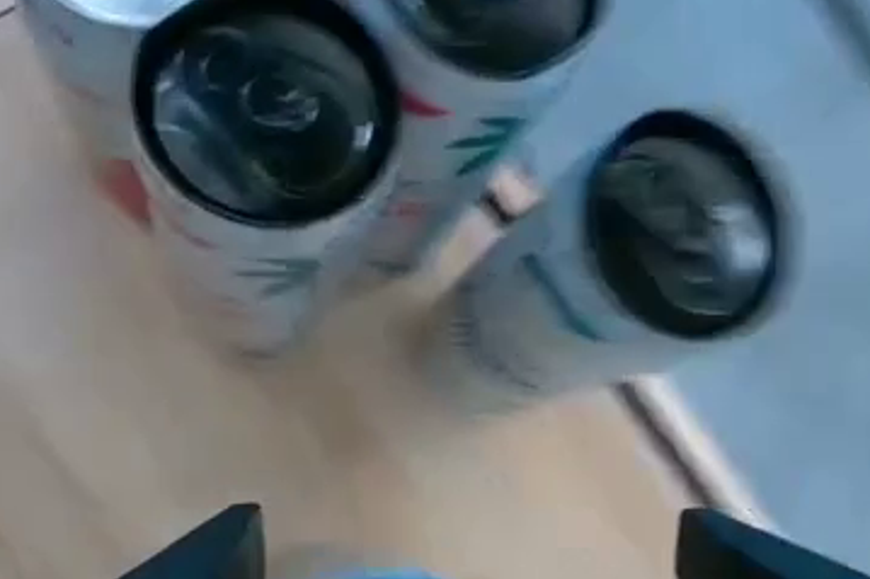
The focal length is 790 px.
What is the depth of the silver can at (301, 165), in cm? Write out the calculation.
Actual size ≈ 5.2 cm
Opposite edges: (139, 165), (393, 165)
Size in the image = 393 − 139 = 254 px
Depth = focal length × actual size / size in the image = 790 × 5.2 / 254 = 16.2 cm
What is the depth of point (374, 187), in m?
0.17
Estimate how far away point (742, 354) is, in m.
1.34
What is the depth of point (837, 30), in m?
1.49
